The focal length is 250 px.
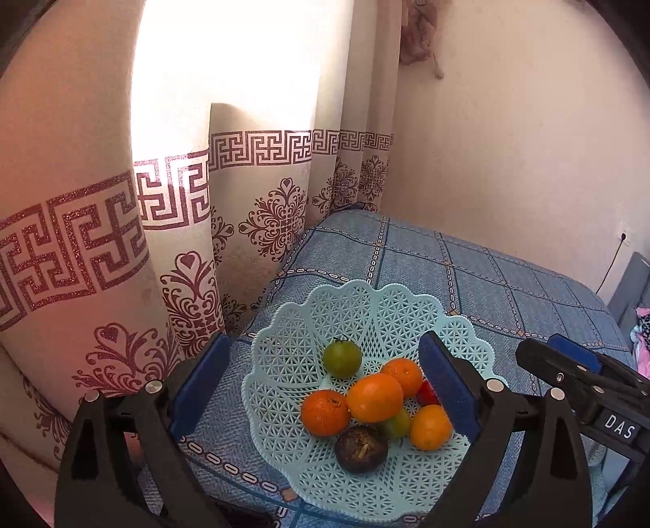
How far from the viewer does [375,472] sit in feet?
0.45

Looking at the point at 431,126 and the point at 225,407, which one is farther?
the point at 431,126

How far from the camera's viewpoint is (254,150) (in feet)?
1.00

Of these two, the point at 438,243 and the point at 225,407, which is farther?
the point at 438,243

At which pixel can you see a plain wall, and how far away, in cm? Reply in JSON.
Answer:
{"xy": [507, 161], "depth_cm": 82.6}

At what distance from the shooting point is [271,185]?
0.34 m

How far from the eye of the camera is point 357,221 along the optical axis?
1.665ft

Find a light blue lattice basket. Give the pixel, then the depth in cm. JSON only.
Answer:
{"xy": [283, 336], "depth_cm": 20.7}

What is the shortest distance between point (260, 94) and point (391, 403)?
36.7cm

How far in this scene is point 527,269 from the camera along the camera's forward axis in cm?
44.7

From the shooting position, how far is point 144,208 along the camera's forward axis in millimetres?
133

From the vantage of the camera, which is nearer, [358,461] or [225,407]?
[358,461]

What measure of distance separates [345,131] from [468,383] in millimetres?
583

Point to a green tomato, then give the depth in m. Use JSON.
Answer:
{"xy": [343, 358], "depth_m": 0.205}

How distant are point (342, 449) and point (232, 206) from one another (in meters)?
0.32

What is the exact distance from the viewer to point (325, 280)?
1.081 feet

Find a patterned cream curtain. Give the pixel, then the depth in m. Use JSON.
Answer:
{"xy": [182, 227], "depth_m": 0.151}

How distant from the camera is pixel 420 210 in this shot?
1.10m

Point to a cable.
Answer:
(623,237)

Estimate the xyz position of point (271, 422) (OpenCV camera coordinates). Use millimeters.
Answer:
(-36, 109, 148)

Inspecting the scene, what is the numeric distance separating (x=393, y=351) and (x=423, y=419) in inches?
3.67

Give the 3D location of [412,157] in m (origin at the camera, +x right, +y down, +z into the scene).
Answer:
(0.405, -0.491, 1.003)

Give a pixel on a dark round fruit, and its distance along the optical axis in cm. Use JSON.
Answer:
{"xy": [361, 446], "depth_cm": 14.0}
